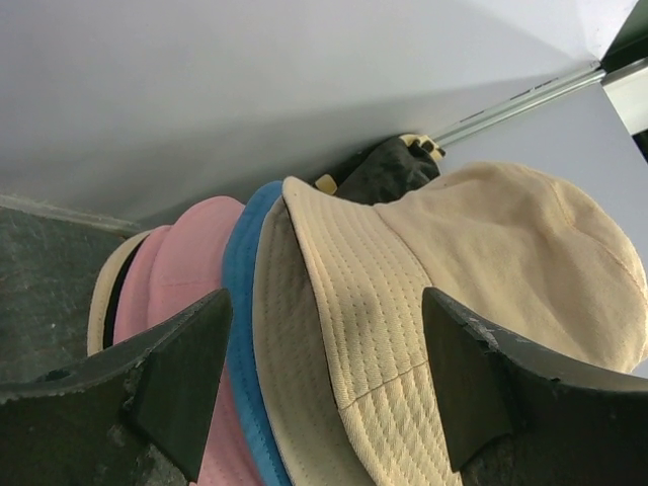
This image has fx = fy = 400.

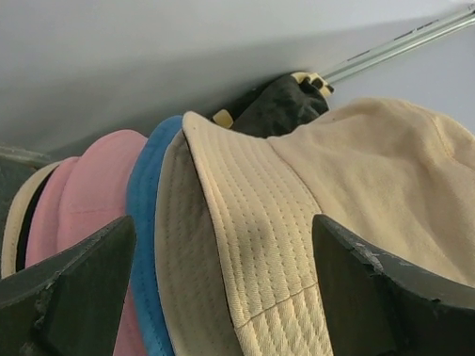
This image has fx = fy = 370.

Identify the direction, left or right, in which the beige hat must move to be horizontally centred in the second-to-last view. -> right
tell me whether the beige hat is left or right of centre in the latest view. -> left
